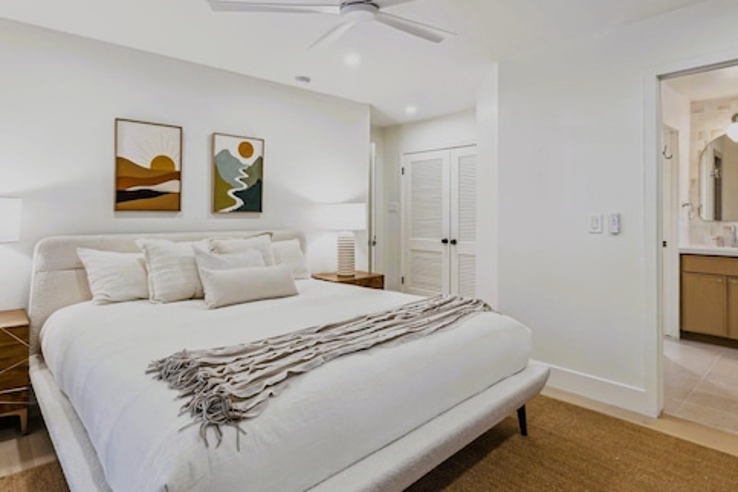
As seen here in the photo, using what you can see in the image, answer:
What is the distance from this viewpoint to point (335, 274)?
4.32 m

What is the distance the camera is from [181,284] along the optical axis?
2.72 metres

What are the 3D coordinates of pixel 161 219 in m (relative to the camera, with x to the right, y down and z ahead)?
(-1.62, -0.21, 3.30)

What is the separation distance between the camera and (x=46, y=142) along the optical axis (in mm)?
2746

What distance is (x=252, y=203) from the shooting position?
3.80 metres

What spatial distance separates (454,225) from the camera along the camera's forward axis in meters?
5.14

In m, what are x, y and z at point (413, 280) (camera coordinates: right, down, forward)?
(0.57, 0.44, 5.65)

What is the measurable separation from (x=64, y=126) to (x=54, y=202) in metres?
0.52

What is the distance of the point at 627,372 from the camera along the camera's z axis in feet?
9.49

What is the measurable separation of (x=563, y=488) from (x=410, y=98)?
3.59m

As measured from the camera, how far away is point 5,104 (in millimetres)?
2587

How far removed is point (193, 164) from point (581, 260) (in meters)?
3.03

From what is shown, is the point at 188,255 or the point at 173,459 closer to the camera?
the point at 173,459

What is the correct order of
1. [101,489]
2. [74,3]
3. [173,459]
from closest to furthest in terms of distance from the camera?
1. [173,459]
2. [101,489]
3. [74,3]

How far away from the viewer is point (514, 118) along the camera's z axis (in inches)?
134

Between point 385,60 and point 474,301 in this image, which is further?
point 385,60

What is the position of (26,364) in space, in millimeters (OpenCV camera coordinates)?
(-1879, 647, 2329)

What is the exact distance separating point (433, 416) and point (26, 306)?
2.66 metres

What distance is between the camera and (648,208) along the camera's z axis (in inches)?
108

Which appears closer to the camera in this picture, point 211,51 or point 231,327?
point 231,327

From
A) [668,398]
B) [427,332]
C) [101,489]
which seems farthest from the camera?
[668,398]

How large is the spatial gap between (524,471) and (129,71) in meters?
3.56

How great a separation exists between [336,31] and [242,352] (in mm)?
1610
